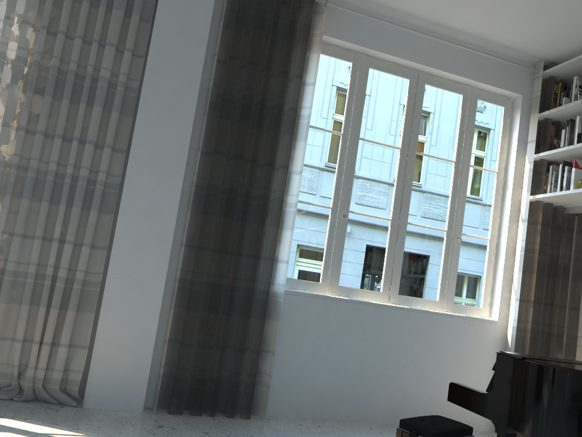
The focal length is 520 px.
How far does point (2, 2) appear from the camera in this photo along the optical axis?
3.38 metres

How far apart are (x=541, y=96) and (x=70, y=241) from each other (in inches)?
161

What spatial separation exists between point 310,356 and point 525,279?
2016 millimetres

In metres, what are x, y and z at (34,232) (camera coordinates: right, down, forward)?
(-1.64, 0.09, 3.32)

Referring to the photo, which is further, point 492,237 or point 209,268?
point 492,237

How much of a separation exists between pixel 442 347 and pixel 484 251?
94 centimetres

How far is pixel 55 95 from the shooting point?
11.2 ft

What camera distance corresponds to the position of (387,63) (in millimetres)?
4384

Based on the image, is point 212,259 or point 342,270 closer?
point 212,259

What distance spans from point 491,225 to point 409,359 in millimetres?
1410

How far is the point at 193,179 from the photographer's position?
3613 millimetres

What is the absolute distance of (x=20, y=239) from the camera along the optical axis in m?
3.26

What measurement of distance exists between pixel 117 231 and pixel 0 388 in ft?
3.88

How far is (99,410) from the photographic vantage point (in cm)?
326

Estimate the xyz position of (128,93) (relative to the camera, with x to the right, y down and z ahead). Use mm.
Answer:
(-1118, -856, 3577)

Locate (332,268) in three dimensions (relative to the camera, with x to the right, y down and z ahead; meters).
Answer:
(0.33, 0.40, 4.07)

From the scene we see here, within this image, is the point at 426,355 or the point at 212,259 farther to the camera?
the point at 426,355

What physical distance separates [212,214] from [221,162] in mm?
369

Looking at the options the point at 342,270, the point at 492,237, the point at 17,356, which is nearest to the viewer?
the point at 17,356

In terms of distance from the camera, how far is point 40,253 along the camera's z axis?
3.32 m

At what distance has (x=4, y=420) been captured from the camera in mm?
2821

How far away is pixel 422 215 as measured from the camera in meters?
4.37

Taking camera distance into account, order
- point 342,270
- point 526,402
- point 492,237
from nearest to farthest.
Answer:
point 526,402
point 342,270
point 492,237
